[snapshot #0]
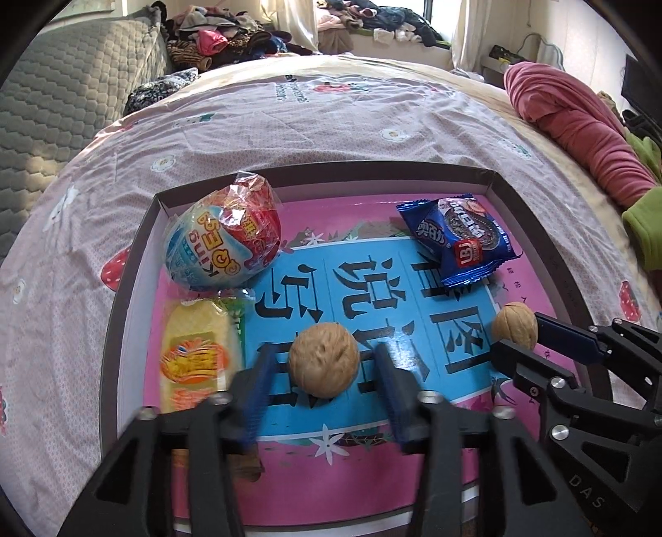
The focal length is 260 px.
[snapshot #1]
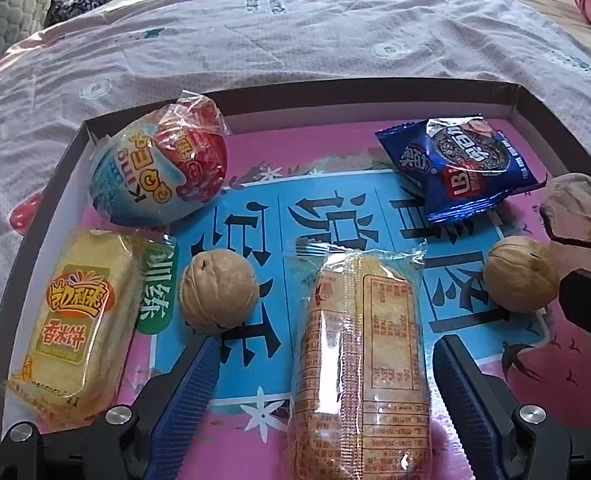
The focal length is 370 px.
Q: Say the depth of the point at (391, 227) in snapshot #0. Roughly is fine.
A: 178 mm.
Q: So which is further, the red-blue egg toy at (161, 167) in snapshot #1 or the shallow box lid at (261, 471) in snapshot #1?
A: The red-blue egg toy.
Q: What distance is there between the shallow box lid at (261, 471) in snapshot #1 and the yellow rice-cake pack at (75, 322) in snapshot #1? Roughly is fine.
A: 88 mm.
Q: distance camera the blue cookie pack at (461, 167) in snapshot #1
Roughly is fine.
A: 162 mm.
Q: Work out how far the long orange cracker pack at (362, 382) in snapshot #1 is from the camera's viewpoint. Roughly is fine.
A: 101 mm.
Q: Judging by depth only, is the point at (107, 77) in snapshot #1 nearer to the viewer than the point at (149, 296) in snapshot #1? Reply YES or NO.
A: NO.
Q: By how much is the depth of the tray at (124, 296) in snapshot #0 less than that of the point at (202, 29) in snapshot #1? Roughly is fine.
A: 242 mm.
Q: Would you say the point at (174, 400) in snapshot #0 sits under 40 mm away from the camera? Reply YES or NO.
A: NO.
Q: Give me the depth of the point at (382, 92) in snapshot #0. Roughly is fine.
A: 383 mm.
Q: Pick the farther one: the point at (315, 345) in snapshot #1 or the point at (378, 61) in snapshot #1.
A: The point at (378, 61) in snapshot #1.
